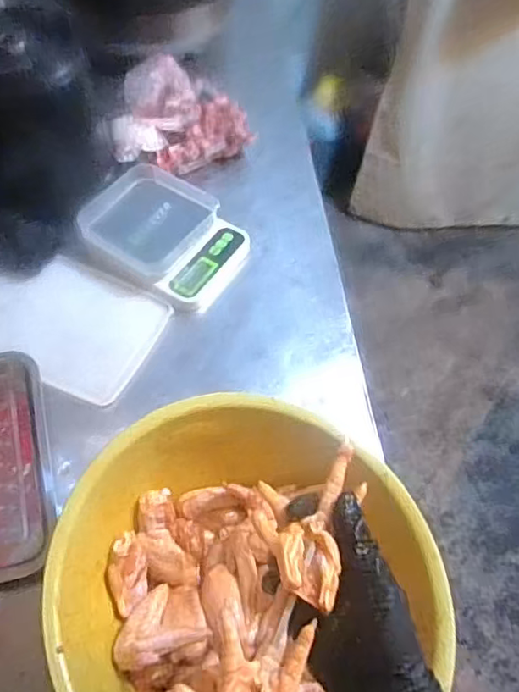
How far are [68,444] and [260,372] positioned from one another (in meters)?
0.238

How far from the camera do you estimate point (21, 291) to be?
72.0cm

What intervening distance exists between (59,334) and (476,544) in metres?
1.138

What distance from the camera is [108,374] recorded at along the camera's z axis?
0.683m

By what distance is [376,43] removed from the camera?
177.7 centimetres

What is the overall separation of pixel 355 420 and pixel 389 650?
1.140ft

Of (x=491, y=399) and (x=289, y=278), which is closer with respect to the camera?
(x=289, y=278)

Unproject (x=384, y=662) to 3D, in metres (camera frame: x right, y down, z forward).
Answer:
(0.069, 0.182, 0.348)

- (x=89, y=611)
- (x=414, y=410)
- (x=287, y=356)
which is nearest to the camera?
(x=89, y=611)

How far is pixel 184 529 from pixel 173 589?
55 mm

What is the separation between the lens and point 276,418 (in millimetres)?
558

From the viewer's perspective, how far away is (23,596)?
53.2cm

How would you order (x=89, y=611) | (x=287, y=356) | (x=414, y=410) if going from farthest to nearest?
(x=414, y=410), (x=287, y=356), (x=89, y=611)

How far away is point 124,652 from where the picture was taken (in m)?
0.486

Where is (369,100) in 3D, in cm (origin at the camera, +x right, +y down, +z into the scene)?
(31.4, -72.7, 182.9)

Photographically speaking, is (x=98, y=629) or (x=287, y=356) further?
(x=287, y=356)

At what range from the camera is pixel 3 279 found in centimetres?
73.1

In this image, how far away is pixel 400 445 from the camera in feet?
5.040

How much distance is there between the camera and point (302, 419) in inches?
21.97

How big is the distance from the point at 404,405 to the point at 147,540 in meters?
1.134

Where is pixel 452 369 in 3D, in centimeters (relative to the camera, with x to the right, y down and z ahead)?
(51.7, 6.9, 170.6)

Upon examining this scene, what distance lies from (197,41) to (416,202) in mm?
990
